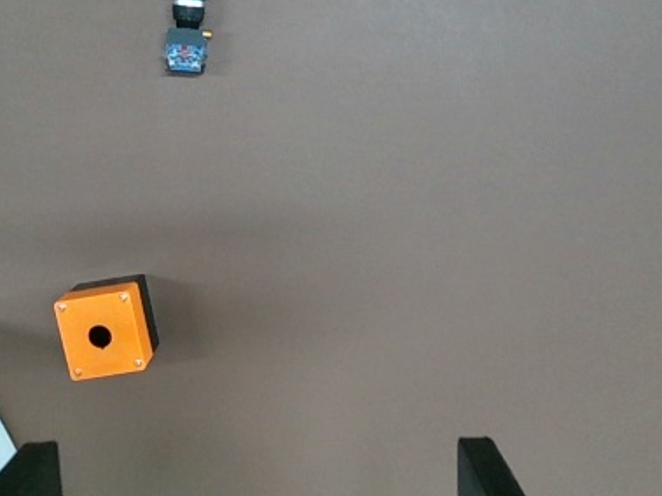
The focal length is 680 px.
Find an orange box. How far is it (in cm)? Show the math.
Location: (103, 316)
Endpoints: (61, 337), (152, 319)
Size in the image = √((152 − 61)² + (337 − 319)²) = 93 px
Real size ≈ 8.4 cm
Distance = focal length × real size / size in the image = 680 × 8.4 / 93 = 61.4 cm
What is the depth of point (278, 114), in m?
0.652
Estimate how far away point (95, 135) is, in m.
0.656
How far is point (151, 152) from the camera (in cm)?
65.9
